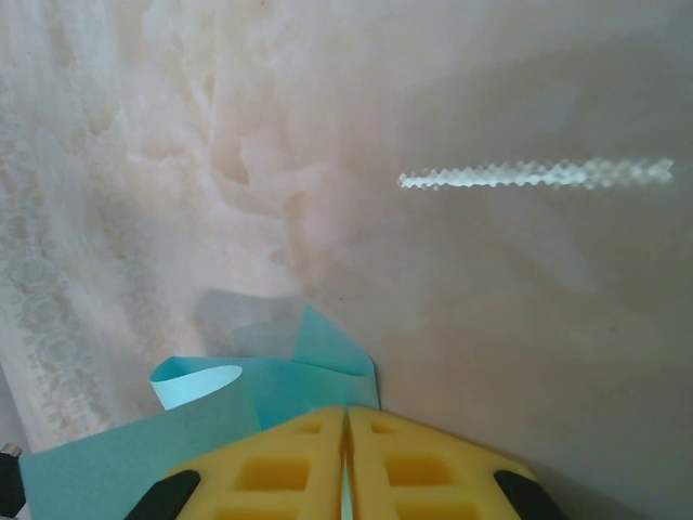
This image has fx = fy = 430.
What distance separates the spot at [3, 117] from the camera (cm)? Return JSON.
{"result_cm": 21.2}
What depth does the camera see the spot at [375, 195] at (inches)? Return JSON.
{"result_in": 2.9}
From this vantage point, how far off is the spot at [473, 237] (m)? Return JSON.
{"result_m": 0.064}
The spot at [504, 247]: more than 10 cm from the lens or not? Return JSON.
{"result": false}
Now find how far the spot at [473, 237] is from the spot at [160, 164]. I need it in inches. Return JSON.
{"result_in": 3.7}
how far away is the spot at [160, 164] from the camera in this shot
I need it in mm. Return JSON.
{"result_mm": 119}
